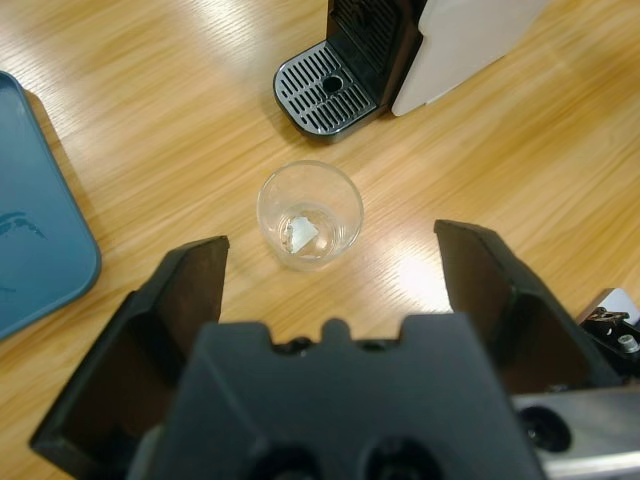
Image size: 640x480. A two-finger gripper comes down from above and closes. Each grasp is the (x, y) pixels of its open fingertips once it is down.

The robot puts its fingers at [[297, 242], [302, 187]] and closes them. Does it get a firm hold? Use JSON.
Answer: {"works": false, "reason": "finger_hits_object"}

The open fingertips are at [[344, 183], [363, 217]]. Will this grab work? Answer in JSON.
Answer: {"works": false, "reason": "too_narrow"}

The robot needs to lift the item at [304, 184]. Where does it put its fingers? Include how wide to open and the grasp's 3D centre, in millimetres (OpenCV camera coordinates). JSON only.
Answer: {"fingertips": [[249, 204], [281, 212]], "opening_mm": 29, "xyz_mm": [-55, -45, 265]}

